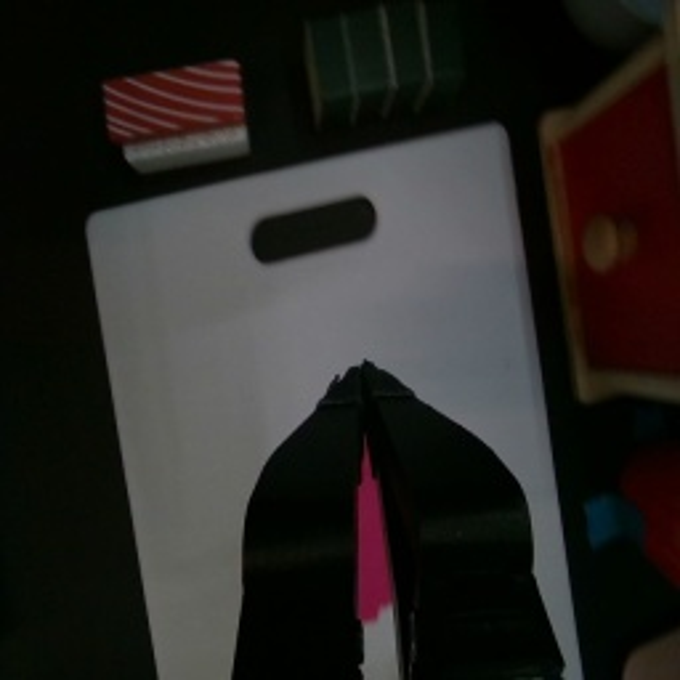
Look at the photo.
(1) Does this frame include the white board? (yes/no)
Solution: Yes
(2) How far does the spot at (x=115, y=577) lie from the point of view of this shot?
Solution: 24.9 cm
(3) Is the spot at (x=285, y=248) less than 43 cm from the camera? (yes/no)
Solution: Yes
